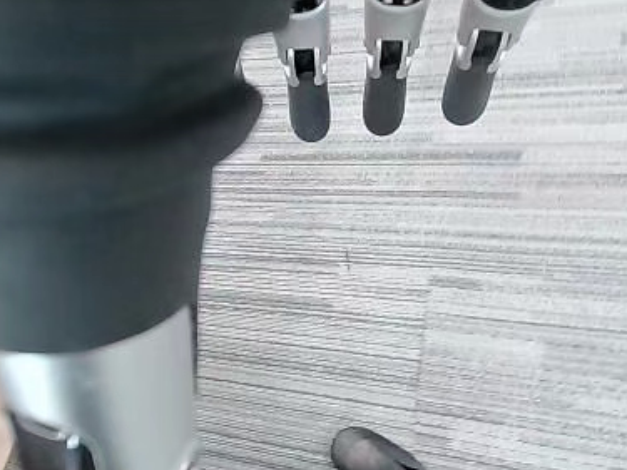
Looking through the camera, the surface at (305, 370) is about 68.3 cm away.
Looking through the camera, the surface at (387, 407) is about 63.6 cm away.
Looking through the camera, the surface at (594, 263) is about 65.6 cm away.
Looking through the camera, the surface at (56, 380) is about 5.8 cm away.
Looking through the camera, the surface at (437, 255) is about 71.0 cm away.
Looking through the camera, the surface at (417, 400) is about 63.1 cm away.
